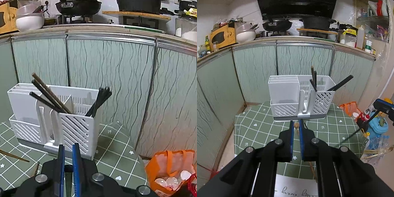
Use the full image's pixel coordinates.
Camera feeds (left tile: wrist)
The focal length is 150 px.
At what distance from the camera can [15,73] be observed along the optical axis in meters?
0.980

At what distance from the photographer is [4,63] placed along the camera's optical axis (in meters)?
0.861

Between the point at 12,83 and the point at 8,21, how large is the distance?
0.574 metres

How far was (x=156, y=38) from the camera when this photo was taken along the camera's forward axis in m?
0.589

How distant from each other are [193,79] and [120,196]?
68.8 centimetres

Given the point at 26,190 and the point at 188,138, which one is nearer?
the point at 26,190

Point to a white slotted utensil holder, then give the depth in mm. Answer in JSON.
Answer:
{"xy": [53, 116], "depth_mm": 324}

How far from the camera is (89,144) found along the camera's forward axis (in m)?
0.341

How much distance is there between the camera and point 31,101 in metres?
0.335

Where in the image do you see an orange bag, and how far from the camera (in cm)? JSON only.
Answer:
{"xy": [172, 167], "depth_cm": 61.8}

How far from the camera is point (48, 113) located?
33.2 centimetres

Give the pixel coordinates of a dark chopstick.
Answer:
(68, 191)

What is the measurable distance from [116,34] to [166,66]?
0.267 metres

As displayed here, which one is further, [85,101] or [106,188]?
[85,101]

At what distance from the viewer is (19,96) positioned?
0.340 meters

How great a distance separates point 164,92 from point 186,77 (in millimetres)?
132

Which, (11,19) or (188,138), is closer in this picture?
(188,138)

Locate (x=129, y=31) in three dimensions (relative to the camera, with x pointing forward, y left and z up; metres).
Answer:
(0.622, -0.151, 0.300)

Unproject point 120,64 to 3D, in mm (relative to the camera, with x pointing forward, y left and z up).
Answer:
(707, -111, 164)

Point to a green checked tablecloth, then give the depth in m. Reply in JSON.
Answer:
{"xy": [106, 167], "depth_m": 0.378}

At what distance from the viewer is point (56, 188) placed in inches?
2.68
